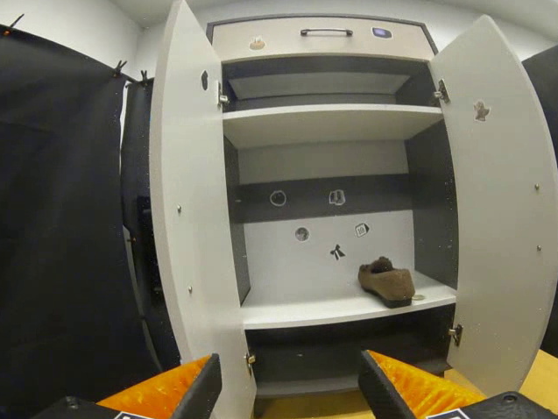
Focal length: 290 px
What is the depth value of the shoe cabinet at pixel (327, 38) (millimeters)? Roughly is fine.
524 mm.

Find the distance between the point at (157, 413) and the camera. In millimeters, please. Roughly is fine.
74 mm.

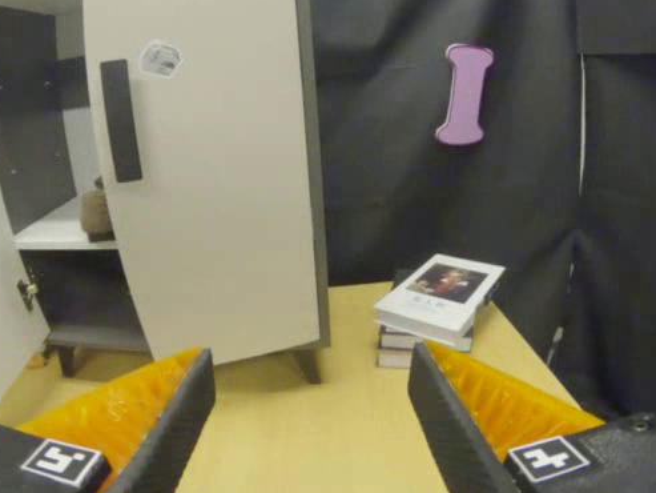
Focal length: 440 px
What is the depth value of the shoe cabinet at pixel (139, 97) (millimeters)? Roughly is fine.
417 mm.

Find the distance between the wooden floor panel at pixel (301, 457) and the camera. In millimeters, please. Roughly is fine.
541 mm.

